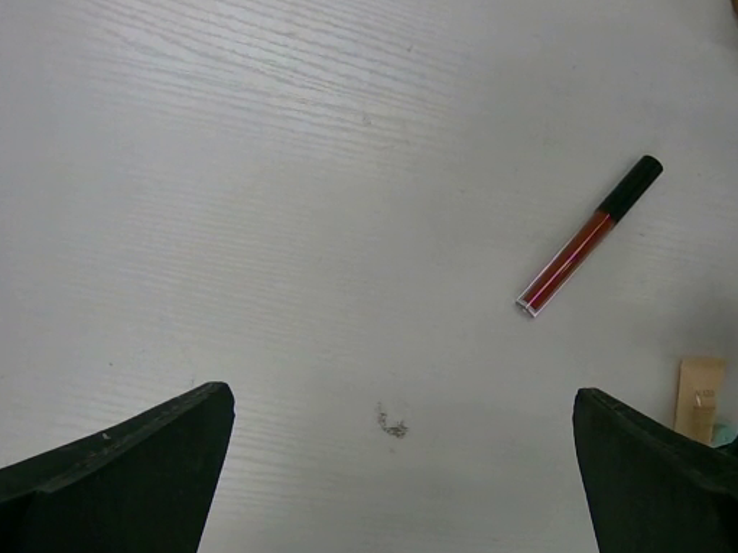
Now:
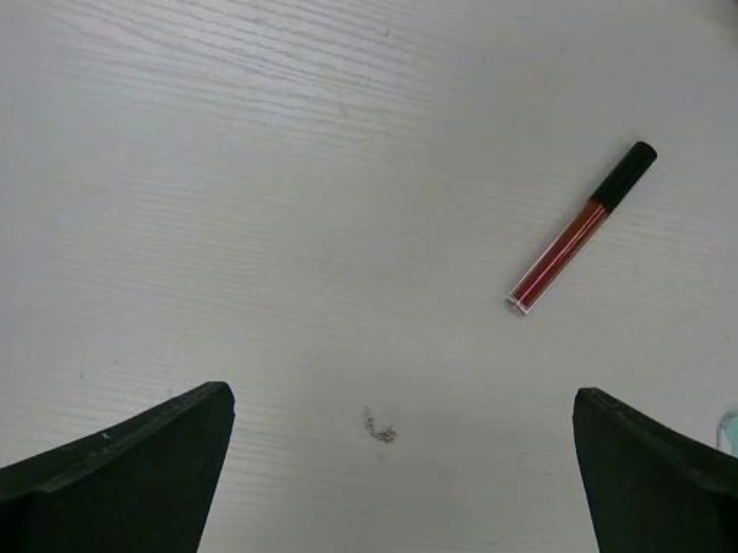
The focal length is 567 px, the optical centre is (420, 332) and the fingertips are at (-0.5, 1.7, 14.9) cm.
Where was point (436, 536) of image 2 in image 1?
[443, 530]
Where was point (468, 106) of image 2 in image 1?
[484, 118]
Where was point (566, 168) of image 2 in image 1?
[576, 179]
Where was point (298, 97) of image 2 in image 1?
[324, 106]
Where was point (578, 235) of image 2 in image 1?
[585, 243]
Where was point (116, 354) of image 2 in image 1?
[144, 344]
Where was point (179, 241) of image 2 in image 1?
[209, 239]
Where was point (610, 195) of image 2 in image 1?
[617, 206]
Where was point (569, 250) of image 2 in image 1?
[577, 257]
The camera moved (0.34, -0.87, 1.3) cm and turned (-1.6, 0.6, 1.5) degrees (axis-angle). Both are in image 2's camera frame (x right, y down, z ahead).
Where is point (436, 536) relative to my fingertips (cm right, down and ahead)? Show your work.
In image 1: (443, 530)
Lens distortion: small
Corrected for the turn = (443, 530) rotated by (1.6, -0.6, -1.5) degrees = (442, 512)
Shift in y = 512 − 536 = -24 px
Pixels from centre = 512 − 332 = 180 px
Depth = (focal length × move down − pixels from centre × move ahead) ÷ shift = (567 × (-0.87) − 180 × 1.3) ÷ (-24) = (-493.29 − 234) ÷ (-24) = -727.29 ÷ (-24) = 30.3 cm
Right of the camera = (x − centre x) × depth ÷ focal length = (436 − 420) × 30.3 ÷ 567 = 0.9 cm
Down from the camera = (y − centre y) × depth ÷ focal length = (536 − 332) × 30.3 ÷ 567 = 10.9 cm
From the fingertips = (right, down, depth) − fingertips = (0.9, 10.9, 30.3) − (-0.5, 1.7, 14.9) = (1.4, 9.2, 15.4) cm
Is that point where the fingertips would close? no
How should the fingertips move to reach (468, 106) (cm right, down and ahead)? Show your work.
In image 1: (484, 118)
Lens distortion: small
Corrected for the turn = (484, 118) rotated by (1.6, -0.6, -1.5) degrees = (473, 98)
Shift in y = 98 − 106 = -8 px, too small to triangulate
Estimated depth ≈ 27.0 cm
Right of the camera = (x − centre x) × depth ÷ focal length = (468 − 420) × 27.0 ÷ 567 = 2.3 cm
Down from the camera = (y − centre y) × depth ÷ focal length = (106 − 332) × 27.0 ÷ 567 = -10.8 cm
From the fingertips = (right, down, depth) − fingertips = (2.3, -10.8, 27.0) − (-0.5, 1.7, 14.9) = (2.8, -12.5, 12.1) cm
Is that point where the fingertips would close? no
